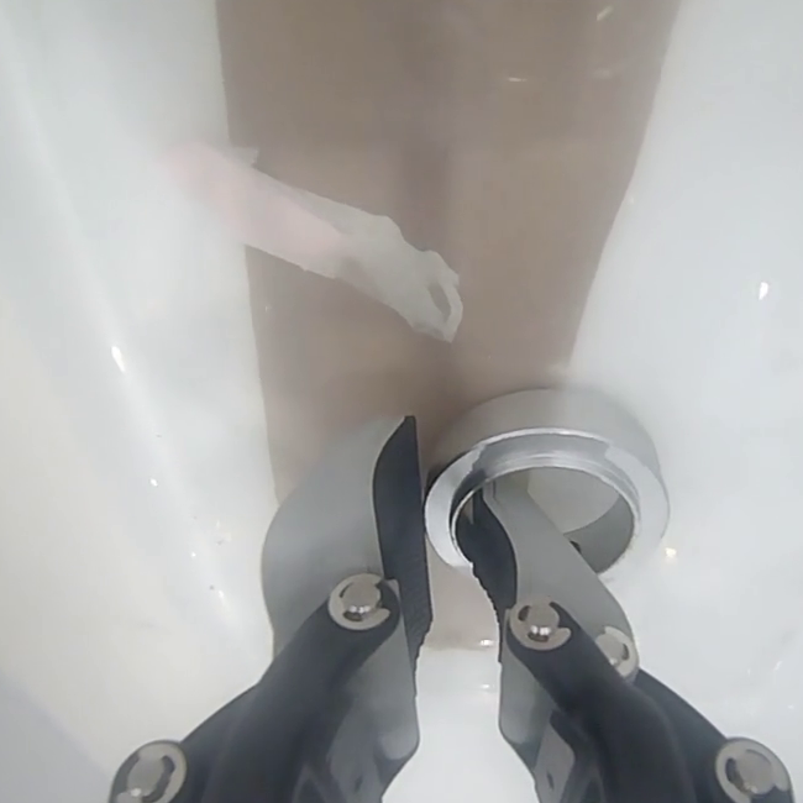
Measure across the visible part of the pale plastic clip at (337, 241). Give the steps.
Actual size ~ 5.4 cm
Endpoints: (165, 155), (463, 304)
Apparent size = sqrt((463 - 165)**2 + (304 - 155)**2) = 333 px
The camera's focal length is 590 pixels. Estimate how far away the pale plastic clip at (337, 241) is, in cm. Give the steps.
Depth = focal length * actual size / apparent size = 590 * 5.4 / 333 = 9.6 cm
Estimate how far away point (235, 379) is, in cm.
12.2
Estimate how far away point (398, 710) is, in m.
0.093
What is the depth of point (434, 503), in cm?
12.9
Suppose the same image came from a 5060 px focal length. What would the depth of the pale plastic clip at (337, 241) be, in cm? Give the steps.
Depth = focal length * actual size / apparent size = 5060 * 5.4 / 333 = 82.1 cm
